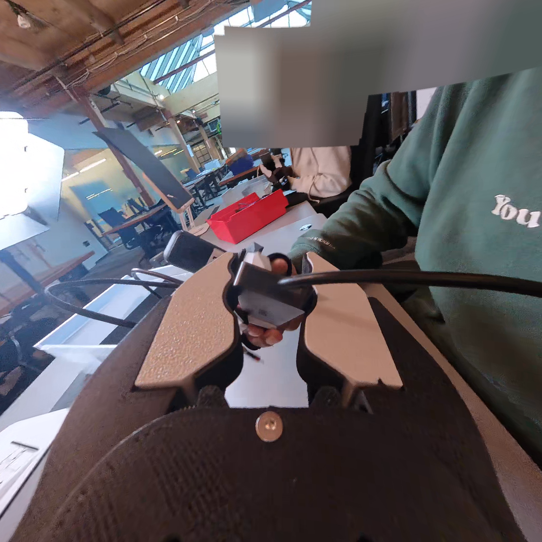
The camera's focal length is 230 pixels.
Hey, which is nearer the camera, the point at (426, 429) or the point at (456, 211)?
point at (426, 429)
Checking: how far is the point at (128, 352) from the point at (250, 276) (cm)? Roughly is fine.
5
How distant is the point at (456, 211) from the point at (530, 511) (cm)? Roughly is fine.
23
